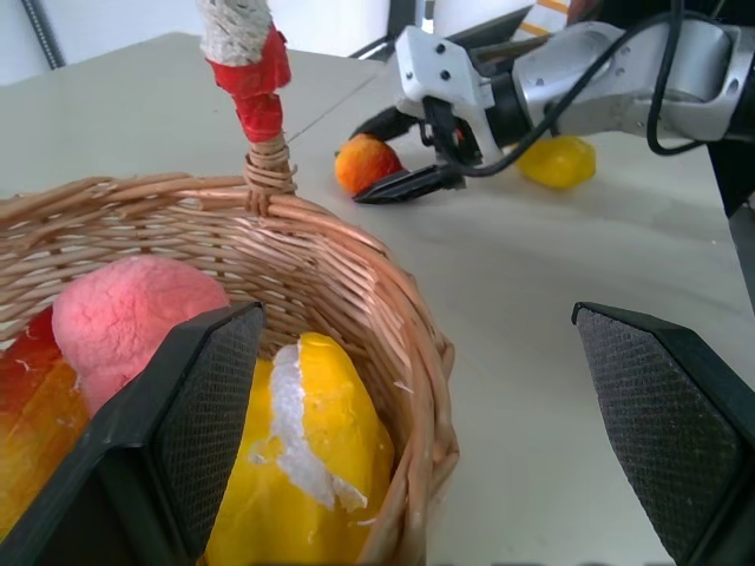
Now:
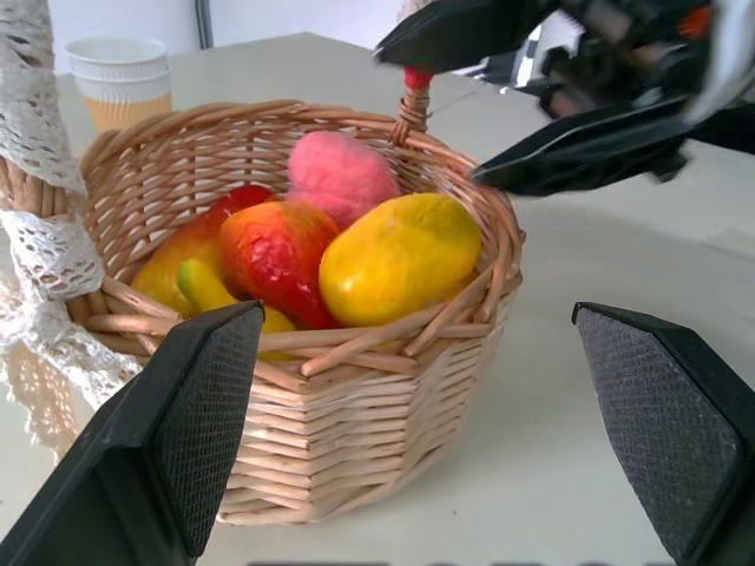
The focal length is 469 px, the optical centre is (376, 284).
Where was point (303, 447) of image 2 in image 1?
out of view
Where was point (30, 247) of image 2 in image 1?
out of view
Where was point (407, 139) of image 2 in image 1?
[270, 207]
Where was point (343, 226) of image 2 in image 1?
hidden
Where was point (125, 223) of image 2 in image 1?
out of view
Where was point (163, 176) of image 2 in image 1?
out of view
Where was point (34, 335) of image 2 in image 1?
out of view
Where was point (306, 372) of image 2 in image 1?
out of view
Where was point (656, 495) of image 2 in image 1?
on the gripper
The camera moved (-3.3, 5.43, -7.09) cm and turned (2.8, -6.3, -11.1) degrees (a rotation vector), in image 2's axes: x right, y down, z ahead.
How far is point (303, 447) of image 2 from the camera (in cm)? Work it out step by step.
Match in image 1: out of view, so can't triangulate
Depth ~ 15.4 cm
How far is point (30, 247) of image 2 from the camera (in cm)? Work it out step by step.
Match in image 1: out of view, so can't triangulate
Depth ~ 11.8 cm
